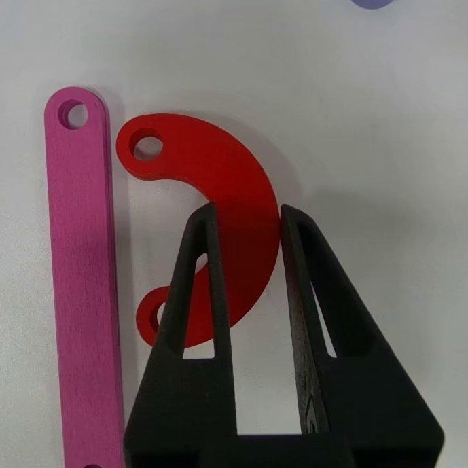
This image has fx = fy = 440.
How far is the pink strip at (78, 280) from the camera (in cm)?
13.8
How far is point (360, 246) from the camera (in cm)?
14.1
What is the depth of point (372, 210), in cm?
14.1
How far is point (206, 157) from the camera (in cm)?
12.4
